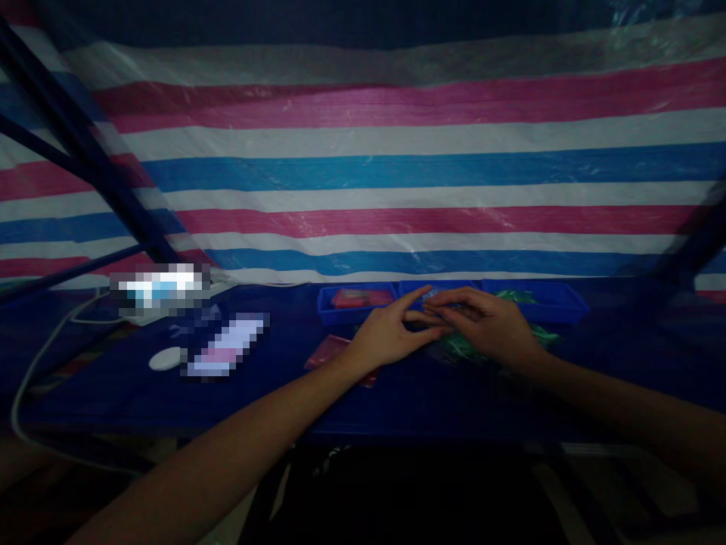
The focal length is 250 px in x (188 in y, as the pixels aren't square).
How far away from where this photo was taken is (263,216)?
0.523 metres

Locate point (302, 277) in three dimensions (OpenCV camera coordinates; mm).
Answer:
(-160, 17, 648)

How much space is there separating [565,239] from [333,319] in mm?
548

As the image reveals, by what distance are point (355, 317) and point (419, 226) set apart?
30.4cm

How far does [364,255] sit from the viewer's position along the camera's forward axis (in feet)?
1.939

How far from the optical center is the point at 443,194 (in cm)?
52.4

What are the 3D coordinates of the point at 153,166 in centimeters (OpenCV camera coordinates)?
(-41.2, -27.5, 49.2)

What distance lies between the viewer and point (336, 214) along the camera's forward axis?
53.4cm

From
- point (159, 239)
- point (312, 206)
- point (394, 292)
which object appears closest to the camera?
point (394, 292)

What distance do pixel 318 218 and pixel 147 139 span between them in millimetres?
344

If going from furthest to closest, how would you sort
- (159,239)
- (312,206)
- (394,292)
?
(159,239) → (312,206) → (394,292)

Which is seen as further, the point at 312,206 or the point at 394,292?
the point at 312,206

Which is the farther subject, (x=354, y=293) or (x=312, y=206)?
(x=312, y=206)

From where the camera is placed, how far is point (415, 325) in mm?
367

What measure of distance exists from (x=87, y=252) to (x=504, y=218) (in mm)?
1006

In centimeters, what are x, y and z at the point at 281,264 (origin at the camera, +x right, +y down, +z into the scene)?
(-21.2, -2.9, 63.7)

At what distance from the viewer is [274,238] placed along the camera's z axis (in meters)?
0.575

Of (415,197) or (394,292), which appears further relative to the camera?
(415,197)

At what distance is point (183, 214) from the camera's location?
1.912 ft

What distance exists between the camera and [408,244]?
1.881ft

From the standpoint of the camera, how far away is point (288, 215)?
1.698 feet

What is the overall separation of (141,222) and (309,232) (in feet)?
1.218

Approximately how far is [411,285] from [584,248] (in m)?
0.406
